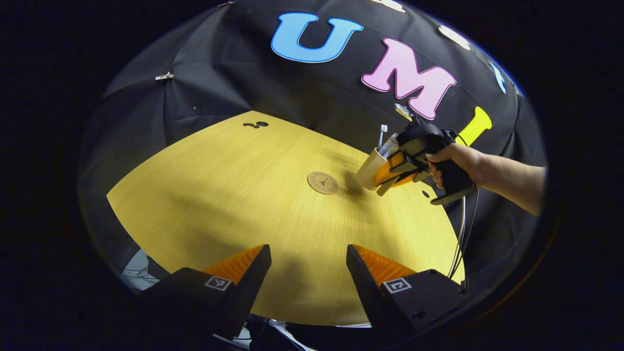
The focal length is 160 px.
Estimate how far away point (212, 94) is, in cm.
50.2
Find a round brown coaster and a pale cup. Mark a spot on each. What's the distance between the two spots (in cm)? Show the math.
Round brown coaster: at (322, 183), depth: about 42.8 cm
Pale cup: at (368, 168), depth: about 40.4 cm
Offset in the image plane: about 13.2 cm
Depth offset = 42.8 - 40.4 = 2.4 cm
Total distance = sqrt(offset in the image plane^2 + depth offset^2) = sqrt(13.2^2 + 2.4^2) = 13.4 cm
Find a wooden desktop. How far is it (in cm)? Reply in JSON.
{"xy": [253, 204], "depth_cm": 29.0}
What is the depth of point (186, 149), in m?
0.324
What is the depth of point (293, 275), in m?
0.203
